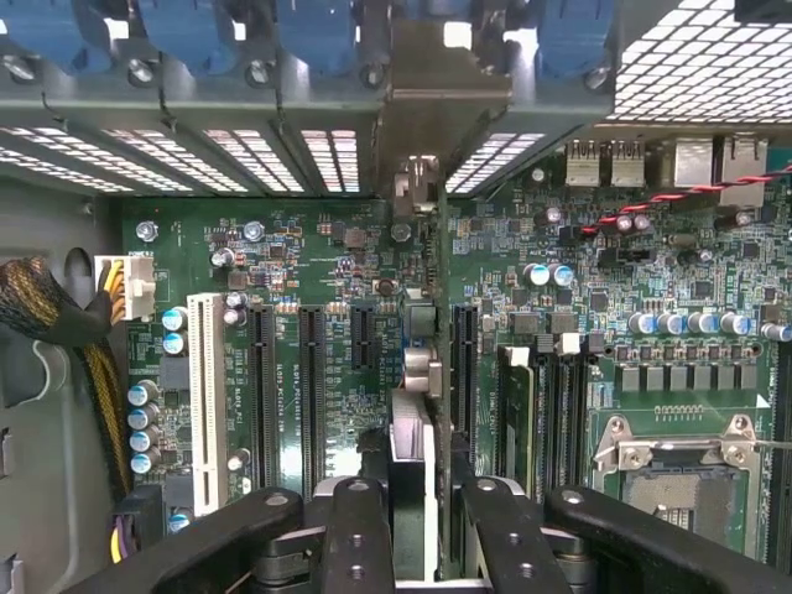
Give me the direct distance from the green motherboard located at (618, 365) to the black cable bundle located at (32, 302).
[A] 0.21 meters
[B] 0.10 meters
A
